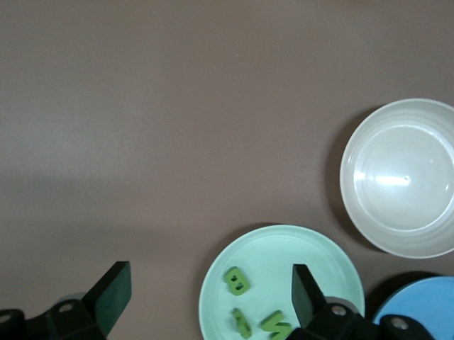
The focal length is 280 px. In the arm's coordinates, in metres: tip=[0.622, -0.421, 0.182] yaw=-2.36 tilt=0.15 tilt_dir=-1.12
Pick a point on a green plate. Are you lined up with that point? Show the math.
Green plate: at (265, 253)
Spot straight below the gripper: (214, 230)
Offset right in the picture ~ 0.064 m
Offset up in the picture ~ -0.029 m
Picture right, in the arm's axes = (cos(yaw), sin(yaw)) = (cos(-2.36), sin(-2.36)) = (-0.710, -0.704)
Picture up, in the arm's axes = (-sin(yaw), cos(yaw)) = (0.704, -0.710)
Move = offset right * picture right + offset up * picture up = 0.064 * (-0.710, -0.704) + (-0.029) * (0.704, -0.710) = (-0.066, -0.024) m
Target = tip + move = (0.622, -0.421) + (-0.066, -0.024) = (0.556, -0.445) m
Length of the move = sqrt((-0.066)**2 + (-0.024)**2) = 0.070 m
Lined up (within 0.02 m)? 0.070 >= 0.02, so no
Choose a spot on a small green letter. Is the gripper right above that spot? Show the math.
Small green letter: at (235, 279)
Spot straight below the gripper: (214, 230)
Offset right in the picture ~ 0.025 m
Offset up in the picture ~ -0.060 m
Picture right, in the arm's axes = (cos(yaw), sin(yaw)) = (cos(-2.36), sin(-2.36)) = (-0.710, -0.704)
Picture up, in the arm's axes = (-sin(yaw), cos(yaw)) = (0.704, -0.710)
Move = offset right * picture right + offset up * picture up = 0.025 * (-0.710, -0.704) + (-0.060) * (0.704, -0.710) = (-0.060, 0.025) m
Target = tip + move = (0.622, -0.421) + (-0.060, 0.025) = (0.562, -0.396) m
Length of the move = sqrt((-0.060)**2 + 0.025**2) = 0.065 m
Lined up (within 0.02 m)? 0.065 >= 0.02, so no
